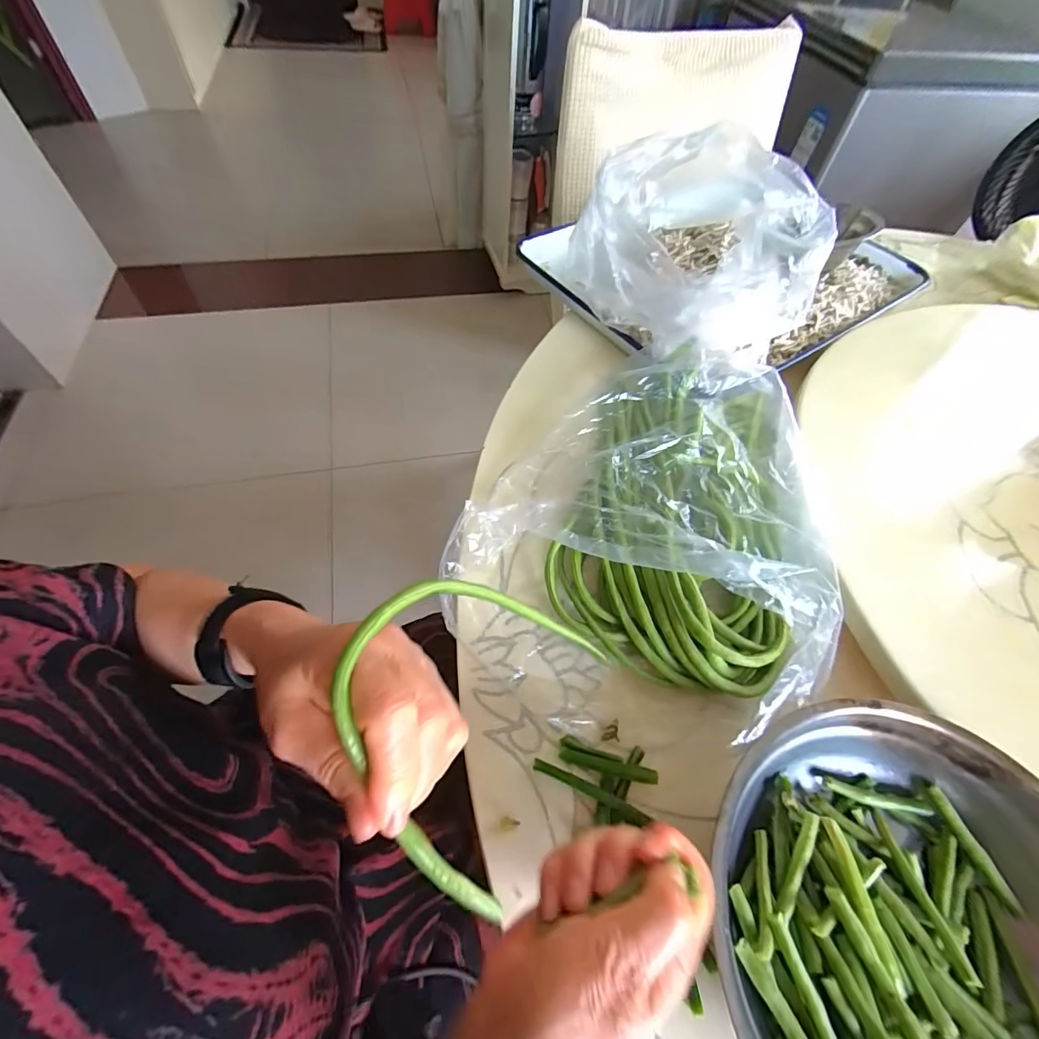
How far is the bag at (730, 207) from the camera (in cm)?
48.5
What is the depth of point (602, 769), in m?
0.30
